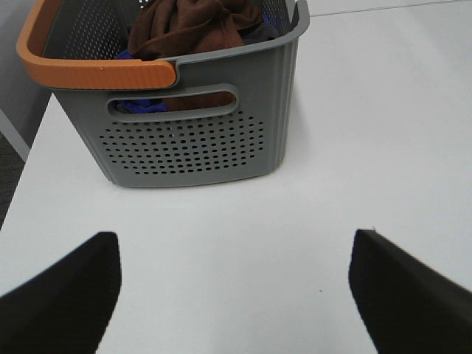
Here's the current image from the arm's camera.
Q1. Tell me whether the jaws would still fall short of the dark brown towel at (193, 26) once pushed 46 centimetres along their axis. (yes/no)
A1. No.

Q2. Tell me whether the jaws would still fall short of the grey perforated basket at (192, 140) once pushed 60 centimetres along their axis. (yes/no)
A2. No.

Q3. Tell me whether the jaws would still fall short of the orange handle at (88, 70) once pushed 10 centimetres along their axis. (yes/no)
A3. Yes.

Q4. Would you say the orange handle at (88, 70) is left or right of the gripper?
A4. left

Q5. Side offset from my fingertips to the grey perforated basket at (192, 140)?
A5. Something like 4 centimetres to the left.

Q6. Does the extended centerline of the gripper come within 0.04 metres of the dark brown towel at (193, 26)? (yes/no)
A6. No.

